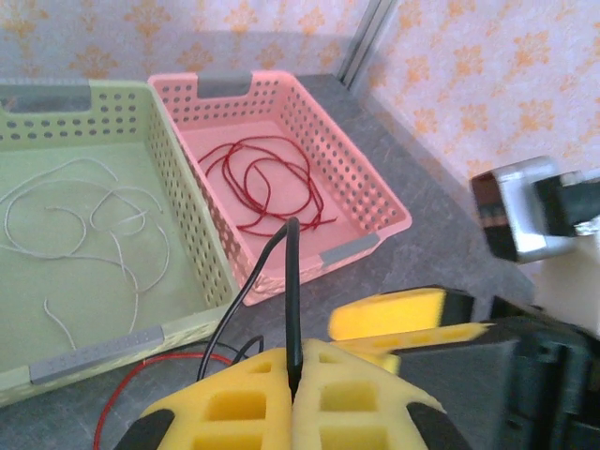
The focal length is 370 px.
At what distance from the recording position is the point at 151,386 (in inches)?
12.30

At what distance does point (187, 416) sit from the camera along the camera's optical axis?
60 mm

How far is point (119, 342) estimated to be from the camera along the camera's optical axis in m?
0.248

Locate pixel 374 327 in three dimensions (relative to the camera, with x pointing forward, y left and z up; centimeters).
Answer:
(19.9, -4.3, -5.5)

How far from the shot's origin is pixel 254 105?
543 mm

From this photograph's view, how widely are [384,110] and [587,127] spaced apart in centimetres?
35.0

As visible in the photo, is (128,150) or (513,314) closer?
(513,314)

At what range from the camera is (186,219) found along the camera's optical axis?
37.6cm

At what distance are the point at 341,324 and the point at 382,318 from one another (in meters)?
0.023

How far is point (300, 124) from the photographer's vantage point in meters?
0.539

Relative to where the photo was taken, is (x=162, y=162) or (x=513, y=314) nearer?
(x=513, y=314)

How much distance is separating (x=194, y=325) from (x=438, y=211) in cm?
45.3

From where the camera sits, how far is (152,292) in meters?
0.357

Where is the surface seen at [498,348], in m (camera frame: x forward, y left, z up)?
(0.111, -0.062, -0.037)

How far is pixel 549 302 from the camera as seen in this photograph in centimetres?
15.6

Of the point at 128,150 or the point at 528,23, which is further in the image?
the point at 528,23

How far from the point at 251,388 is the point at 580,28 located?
638mm

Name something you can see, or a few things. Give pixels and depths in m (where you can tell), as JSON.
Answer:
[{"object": "black cable", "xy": [292, 282]}, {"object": "pink basket", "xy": [375, 201], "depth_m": 0.463}]
